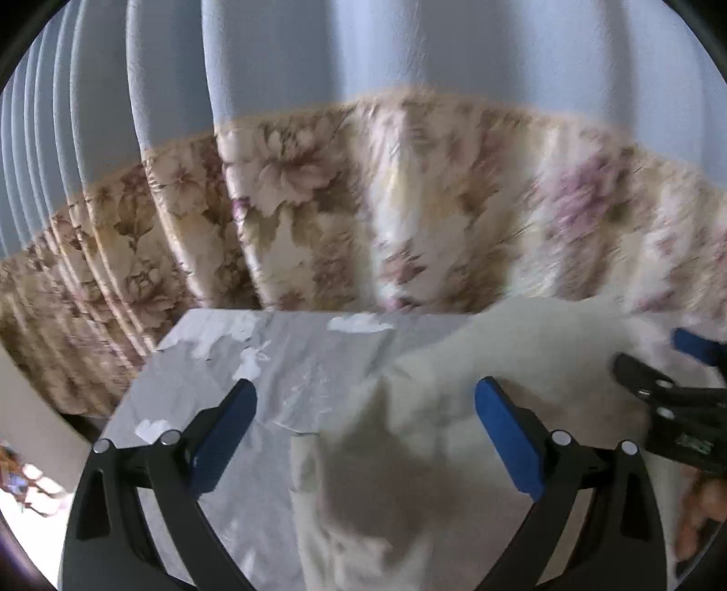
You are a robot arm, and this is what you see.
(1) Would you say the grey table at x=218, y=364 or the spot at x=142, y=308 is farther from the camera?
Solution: It would be the spot at x=142, y=308.
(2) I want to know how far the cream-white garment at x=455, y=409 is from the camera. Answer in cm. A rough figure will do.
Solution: Its depth is about 11 cm.
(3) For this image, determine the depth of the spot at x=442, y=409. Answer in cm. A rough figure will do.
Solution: 11 cm from the camera.
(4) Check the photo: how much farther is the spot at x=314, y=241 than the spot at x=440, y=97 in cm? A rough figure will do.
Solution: I'd say 19 cm.
